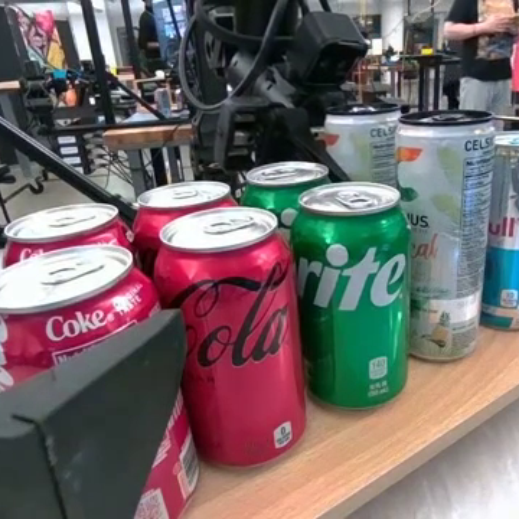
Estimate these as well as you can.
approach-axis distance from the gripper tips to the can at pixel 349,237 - 5.0 in
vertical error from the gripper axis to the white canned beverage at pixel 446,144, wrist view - up 1.0 in
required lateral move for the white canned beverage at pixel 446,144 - right
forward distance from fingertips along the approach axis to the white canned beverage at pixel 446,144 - 6.6 in
